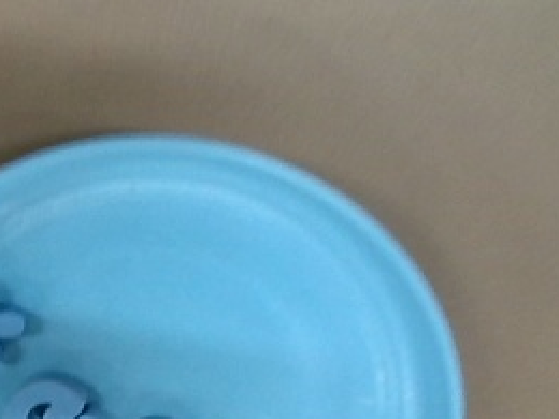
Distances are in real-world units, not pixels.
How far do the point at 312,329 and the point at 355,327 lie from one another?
14 mm

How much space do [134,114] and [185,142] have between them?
0.029 meters

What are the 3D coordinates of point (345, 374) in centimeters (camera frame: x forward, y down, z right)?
(27.8, 5.5, 2.2)

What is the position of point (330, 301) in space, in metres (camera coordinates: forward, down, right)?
(0.271, 0.030, 0.016)

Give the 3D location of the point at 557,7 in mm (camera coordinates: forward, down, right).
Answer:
(267, -59, 81)

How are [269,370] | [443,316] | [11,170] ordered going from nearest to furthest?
[11,170], [443,316], [269,370]

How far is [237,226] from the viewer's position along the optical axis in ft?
0.855

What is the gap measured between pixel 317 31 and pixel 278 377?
11.1cm

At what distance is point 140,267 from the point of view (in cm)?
26.4

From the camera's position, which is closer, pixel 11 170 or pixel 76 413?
pixel 11 170

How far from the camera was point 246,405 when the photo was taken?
0.279m

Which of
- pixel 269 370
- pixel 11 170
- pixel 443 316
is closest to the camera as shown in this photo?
pixel 11 170

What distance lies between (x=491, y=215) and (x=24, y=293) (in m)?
0.152

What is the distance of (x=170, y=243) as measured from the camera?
26.2cm

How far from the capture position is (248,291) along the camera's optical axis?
0.270m

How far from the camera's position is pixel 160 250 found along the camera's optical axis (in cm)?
26.3

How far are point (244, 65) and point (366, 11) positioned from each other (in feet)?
0.128

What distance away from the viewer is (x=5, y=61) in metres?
0.250

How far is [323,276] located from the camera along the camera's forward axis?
26.7cm

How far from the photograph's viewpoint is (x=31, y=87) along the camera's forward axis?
25.3cm

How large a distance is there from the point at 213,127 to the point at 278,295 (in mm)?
57

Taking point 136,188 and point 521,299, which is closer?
point 136,188
